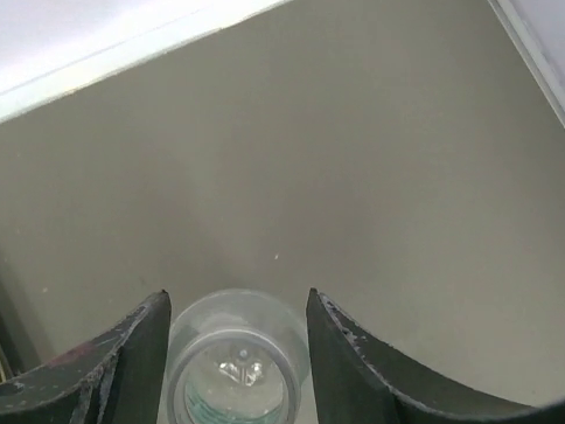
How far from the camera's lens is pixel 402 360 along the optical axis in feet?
0.304

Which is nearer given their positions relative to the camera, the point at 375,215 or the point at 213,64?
the point at 375,215

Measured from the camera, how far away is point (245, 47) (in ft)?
1.215

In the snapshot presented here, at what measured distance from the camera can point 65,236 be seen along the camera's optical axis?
1.092 ft

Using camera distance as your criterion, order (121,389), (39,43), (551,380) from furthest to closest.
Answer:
1. (39,43)
2. (551,380)
3. (121,389)

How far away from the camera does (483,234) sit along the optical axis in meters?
0.337

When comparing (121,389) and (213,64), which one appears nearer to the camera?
(121,389)

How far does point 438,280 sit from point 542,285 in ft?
0.236

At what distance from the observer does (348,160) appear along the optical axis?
0.349m

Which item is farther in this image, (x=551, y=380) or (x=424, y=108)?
(x=424, y=108)

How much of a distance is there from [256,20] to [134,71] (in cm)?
10.6

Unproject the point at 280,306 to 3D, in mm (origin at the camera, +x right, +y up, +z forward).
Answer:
(-2, -67, 323)

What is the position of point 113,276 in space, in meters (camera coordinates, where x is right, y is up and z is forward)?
(-0.124, -0.047, 0.326)

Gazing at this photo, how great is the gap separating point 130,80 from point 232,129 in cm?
9.3

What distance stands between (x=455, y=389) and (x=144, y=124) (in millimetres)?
324

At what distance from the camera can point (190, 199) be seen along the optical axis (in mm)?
341

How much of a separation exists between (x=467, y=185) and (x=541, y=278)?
3.24 inches

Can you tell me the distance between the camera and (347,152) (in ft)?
1.150

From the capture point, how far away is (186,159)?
34.8cm

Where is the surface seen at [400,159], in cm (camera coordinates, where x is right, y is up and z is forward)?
(8.7, 3.9, 35.0)

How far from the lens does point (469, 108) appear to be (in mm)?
360

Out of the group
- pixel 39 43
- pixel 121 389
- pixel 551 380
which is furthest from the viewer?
pixel 39 43

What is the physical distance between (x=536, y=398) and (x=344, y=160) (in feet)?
0.687
